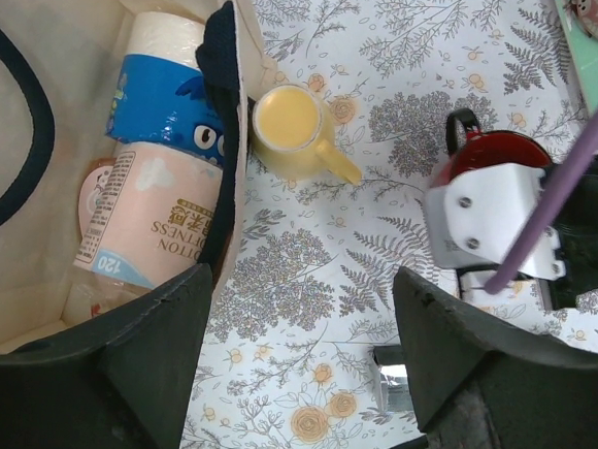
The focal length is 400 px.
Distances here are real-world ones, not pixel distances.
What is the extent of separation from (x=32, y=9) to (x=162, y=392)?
0.947 feet

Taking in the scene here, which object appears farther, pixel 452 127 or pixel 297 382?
pixel 297 382

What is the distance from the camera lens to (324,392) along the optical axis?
42.6 centimetres

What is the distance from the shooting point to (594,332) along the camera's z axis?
409 millimetres

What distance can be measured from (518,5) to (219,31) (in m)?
0.380

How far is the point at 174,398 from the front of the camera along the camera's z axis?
11.0 centimetres

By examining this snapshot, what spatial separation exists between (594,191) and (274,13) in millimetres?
349

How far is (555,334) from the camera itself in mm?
411

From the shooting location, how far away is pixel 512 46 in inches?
16.05

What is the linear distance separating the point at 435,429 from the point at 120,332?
0.078 metres

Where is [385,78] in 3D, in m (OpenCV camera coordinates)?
(0.090, -0.152, 0.416)

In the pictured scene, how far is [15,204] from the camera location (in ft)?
0.987

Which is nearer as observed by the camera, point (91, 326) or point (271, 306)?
point (91, 326)

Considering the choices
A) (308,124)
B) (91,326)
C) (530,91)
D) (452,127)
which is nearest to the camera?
(91,326)

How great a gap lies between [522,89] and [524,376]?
1.422ft

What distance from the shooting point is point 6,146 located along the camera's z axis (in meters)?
0.295

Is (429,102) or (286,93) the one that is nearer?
(286,93)

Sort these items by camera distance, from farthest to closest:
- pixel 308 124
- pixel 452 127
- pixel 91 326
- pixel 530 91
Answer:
pixel 530 91 → pixel 452 127 → pixel 308 124 → pixel 91 326

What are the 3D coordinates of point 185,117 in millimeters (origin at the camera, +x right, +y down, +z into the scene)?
(-92, -86, 323)

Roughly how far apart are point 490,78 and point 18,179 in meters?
0.442

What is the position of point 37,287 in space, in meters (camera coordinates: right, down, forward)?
(-0.253, 0.061, 0.390)

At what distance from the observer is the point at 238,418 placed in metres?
0.431

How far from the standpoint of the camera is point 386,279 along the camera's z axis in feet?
1.377
